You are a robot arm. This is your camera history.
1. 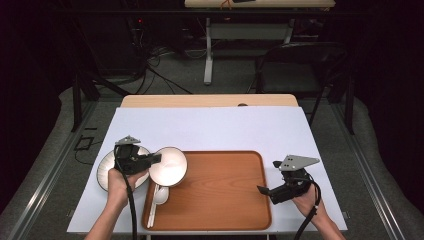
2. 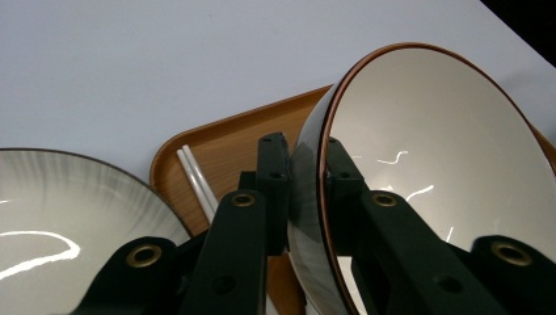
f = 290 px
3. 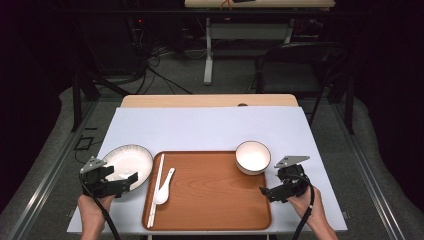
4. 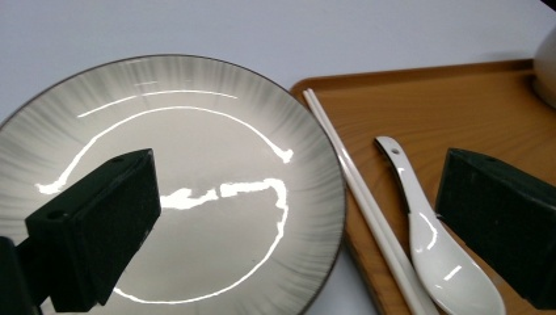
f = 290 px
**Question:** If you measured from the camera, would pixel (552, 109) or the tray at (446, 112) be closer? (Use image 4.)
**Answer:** the tray at (446, 112)

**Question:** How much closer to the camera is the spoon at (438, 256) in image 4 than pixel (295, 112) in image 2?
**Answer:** 0.068m

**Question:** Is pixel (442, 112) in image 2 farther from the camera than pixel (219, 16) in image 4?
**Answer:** no

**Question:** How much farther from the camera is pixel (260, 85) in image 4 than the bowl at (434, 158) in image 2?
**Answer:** 0.036m

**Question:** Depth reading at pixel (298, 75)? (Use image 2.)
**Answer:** approximately 0.264m

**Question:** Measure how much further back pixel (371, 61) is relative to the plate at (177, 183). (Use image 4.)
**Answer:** approximately 0.124m

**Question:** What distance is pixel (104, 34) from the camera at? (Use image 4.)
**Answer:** approximately 0.234m

